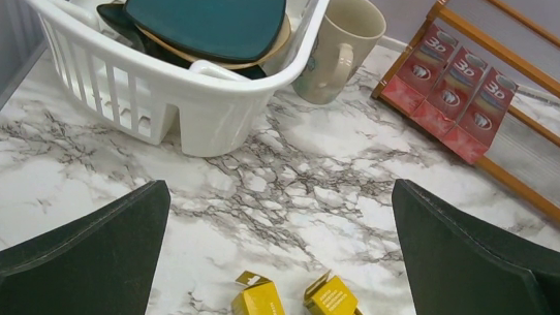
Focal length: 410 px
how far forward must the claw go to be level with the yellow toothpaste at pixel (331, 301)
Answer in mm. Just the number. 49
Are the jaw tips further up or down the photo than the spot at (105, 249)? up
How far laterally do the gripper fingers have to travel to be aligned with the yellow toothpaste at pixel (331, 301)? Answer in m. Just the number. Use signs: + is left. -0.041
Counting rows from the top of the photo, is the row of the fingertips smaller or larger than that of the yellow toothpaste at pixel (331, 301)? smaller
